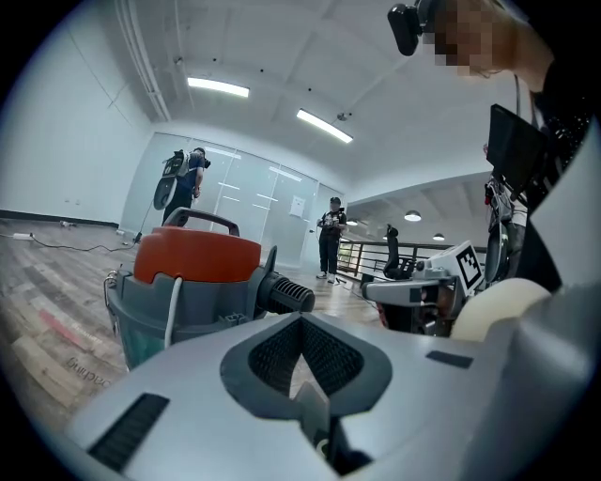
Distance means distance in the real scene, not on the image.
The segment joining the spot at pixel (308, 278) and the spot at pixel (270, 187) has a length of 2.27 metres.
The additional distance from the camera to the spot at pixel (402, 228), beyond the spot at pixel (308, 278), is 2.21 metres.
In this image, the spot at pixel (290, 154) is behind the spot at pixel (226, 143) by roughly 0.64 metres.
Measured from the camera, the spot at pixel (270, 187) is 3.25 metres away.
